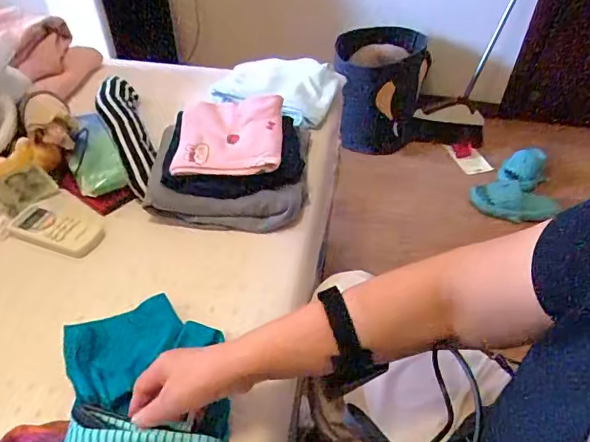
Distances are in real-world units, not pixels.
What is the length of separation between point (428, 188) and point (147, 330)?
1351 mm

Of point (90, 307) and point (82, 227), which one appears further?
point (82, 227)

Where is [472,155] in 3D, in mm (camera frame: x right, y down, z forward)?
(699, -258, 1822)

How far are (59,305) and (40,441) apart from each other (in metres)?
0.193

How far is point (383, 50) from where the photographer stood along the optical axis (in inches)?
71.52

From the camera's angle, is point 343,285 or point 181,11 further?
point 181,11

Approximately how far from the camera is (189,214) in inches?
27.79

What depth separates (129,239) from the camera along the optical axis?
0.700 meters

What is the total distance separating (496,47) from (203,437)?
1713 millimetres

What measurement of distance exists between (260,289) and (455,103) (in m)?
1.501

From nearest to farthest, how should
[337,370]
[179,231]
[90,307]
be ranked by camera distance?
[337,370] < [90,307] < [179,231]

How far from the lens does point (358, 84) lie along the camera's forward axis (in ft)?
5.197

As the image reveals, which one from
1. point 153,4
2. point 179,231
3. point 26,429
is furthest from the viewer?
point 153,4

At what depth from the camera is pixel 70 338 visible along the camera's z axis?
54.8 cm

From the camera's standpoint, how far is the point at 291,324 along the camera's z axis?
0.435m

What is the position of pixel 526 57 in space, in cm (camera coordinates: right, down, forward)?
(88.6, -62.7, 175.8)

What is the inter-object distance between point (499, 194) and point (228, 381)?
143.5 centimetres

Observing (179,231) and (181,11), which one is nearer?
(179,231)

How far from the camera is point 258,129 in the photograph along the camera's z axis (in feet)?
2.407

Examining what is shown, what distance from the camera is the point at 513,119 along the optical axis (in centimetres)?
196.6

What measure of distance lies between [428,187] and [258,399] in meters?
1.348

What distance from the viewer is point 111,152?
793 millimetres

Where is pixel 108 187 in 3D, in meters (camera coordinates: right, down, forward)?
(-0.268, -0.048, 0.709)
